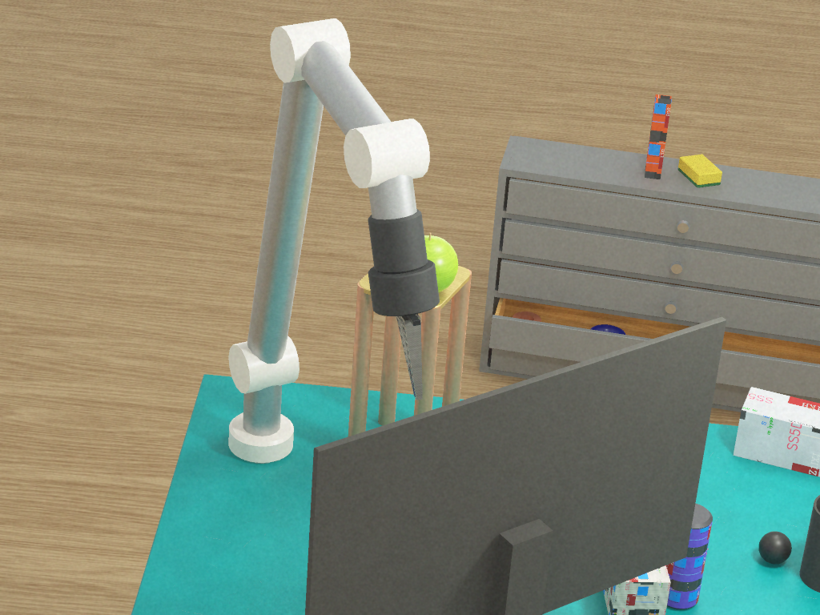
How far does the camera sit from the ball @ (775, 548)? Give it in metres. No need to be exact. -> About 2.7 m
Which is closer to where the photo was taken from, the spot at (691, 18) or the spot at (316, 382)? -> The spot at (316, 382)
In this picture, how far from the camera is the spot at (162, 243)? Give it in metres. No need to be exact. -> About 5.1 m
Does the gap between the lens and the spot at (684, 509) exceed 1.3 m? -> Yep
